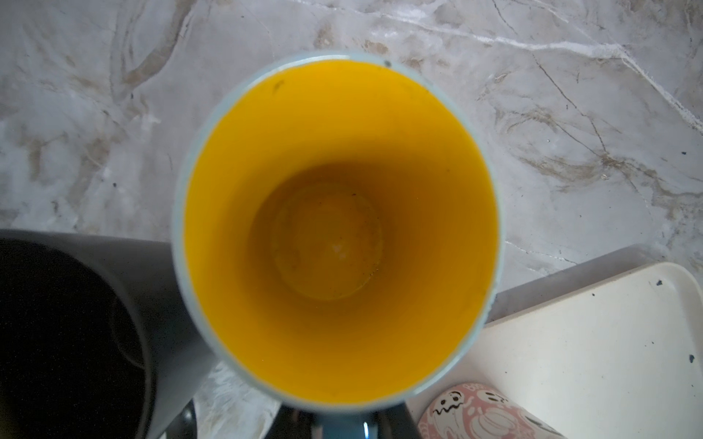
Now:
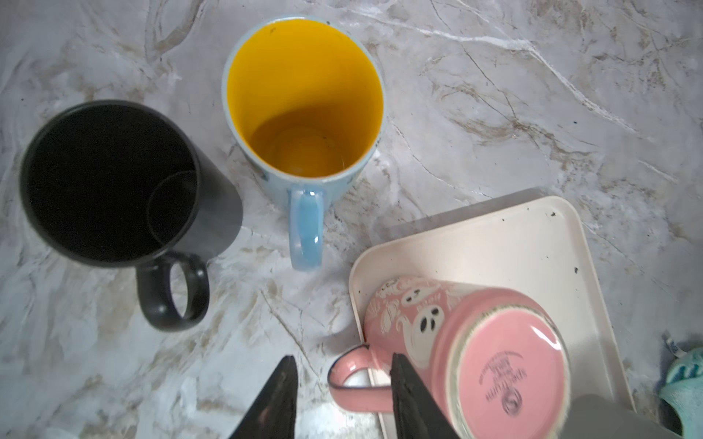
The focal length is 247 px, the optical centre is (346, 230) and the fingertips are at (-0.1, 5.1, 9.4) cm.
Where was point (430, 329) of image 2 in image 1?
out of view
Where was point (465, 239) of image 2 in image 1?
[544, 326]
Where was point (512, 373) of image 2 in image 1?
out of view
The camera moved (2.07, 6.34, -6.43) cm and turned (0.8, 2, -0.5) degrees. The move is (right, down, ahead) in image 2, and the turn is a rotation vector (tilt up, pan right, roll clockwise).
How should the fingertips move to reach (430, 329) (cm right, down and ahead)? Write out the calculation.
In image 1: out of view, so can't triangulate
Depth ≈ 13.6 cm
Right of the camera ≈ 4.6 cm
Down from the camera ≈ 5.1 cm
From the fingertips = (right, down, depth) − fingertips = (4.6, 5.1, 13.6) − (-0.1, 5.1, 9.4) = (4.7, 0.0, 4.2) cm
If I closed now, would that point be between the fingertips? no
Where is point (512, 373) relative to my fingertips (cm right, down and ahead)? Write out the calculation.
In image 1: out of view, so can't triangulate
Depth ≈ 13.1 cm
Right of the camera ≈ 8.8 cm
Down from the camera ≈ 7.1 cm
From the fingertips = (right, down, depth) − fingertips = (8.8, 7.1, 13.1) − (-0.1, 5.1, 9.4) = (8.9, 2.0, 3.7) cm
If I closed now, would that point be between the fingertips? no
